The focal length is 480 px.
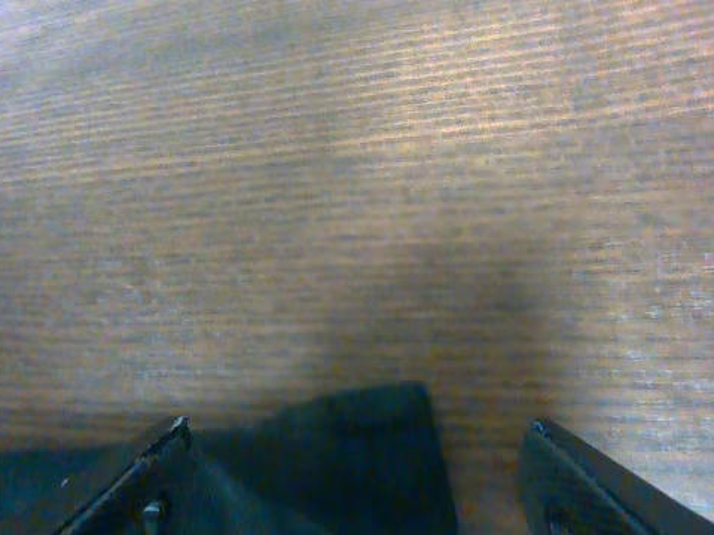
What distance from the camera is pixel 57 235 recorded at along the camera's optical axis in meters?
0.143

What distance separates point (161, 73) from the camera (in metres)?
0.148

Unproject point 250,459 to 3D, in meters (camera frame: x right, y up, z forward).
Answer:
(-0.025, -0.046, 0.115)

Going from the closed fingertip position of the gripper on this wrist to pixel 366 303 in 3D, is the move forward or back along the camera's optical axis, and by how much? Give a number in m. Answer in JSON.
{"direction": "forward", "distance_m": 0.023}

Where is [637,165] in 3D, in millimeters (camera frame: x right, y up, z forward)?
(65, 24, 111)

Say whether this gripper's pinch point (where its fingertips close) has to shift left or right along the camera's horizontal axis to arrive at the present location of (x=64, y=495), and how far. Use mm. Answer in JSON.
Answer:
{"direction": "left", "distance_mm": 37}

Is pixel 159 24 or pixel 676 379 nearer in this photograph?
pixel 676 379

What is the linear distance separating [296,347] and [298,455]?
2.5cm

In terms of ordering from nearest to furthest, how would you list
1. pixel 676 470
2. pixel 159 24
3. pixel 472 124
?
pixel 676 470, pixel 472 124, pixel 159 24

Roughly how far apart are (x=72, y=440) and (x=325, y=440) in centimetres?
7.0

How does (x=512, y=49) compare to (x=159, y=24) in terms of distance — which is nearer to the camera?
(x=512, y=49)

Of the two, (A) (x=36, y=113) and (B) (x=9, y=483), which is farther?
(A) (x=36, y=113)

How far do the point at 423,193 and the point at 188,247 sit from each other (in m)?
0.065

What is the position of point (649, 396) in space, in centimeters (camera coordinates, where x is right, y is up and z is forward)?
(6.1, -2.7, 10.0)

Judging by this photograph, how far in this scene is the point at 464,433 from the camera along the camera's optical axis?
106mm

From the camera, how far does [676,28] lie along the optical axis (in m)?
0.116

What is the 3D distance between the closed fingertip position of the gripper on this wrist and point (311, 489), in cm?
2.5

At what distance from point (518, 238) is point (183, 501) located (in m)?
0.091

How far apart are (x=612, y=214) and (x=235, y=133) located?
0.100m

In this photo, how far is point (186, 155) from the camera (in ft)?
0.456

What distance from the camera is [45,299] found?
0.139m

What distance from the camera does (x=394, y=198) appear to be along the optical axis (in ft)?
0.400

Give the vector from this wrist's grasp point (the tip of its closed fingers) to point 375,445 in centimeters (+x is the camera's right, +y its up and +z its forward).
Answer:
(0.5, -0.6, 1.5)

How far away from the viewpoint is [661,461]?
0.097 metres

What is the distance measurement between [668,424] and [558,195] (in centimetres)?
5.4

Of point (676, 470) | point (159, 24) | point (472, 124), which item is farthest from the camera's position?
point (159, 24)

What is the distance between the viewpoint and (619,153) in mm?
112
